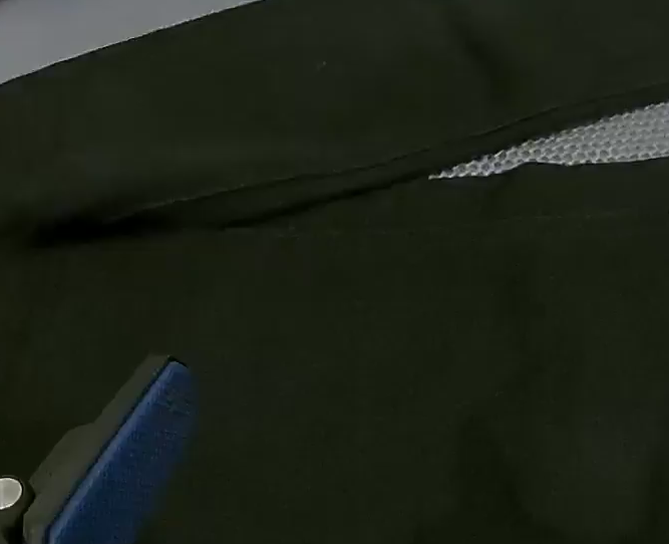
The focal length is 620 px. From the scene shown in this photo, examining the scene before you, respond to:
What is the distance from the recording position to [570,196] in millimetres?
261

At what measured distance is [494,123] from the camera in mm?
298

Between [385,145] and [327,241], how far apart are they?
6.2cm

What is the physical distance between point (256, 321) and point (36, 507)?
0.195 m

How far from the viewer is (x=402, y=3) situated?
37.6 centimetres

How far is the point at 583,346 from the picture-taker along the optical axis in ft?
0.734

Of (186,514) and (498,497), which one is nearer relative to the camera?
(498,497)

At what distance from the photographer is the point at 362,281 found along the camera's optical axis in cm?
26.8

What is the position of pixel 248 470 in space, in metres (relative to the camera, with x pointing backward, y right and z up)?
(-0.236, -0.036, -0.079)

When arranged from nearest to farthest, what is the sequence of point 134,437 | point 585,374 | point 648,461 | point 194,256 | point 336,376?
point 134,437 < point 648,461 < point 585,374 < point 336,376 < point 194,256

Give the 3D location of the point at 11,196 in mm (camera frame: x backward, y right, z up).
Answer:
(-323, -190, 36)

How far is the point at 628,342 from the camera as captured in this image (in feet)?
0.716

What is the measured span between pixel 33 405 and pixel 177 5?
1.096 feet

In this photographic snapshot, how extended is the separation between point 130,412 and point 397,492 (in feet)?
0.460

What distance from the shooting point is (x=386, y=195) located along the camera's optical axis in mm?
291

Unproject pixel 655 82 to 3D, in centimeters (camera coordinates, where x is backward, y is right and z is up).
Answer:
(-28.6, 17.0, 9.9)

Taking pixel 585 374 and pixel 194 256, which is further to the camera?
pixel 194 256

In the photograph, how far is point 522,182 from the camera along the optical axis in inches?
10.74

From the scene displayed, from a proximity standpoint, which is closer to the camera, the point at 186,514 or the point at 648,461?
the point at 648,461

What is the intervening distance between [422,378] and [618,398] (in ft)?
0.245

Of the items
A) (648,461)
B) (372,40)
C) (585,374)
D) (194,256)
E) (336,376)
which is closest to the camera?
(648,461)

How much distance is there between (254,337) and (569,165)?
163 mm

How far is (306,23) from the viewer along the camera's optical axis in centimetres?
39.0
